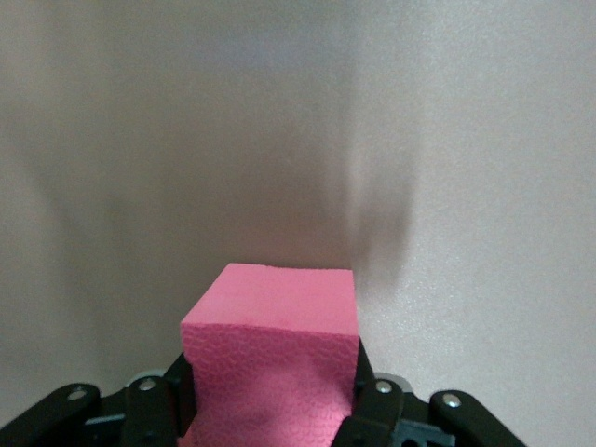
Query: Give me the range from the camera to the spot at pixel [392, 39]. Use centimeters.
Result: 15.0cm from the camera.
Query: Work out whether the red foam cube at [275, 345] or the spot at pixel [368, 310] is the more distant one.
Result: The spot at pixel [368, 310] is farther.
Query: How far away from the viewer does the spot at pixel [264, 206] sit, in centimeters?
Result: I'd say 17.3cm.
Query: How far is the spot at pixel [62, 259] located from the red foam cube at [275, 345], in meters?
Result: About 0.144m apart.
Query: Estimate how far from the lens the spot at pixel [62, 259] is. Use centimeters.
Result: Its depth is about 19.4cm.
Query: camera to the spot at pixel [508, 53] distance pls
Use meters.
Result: Approximately 0.145m.
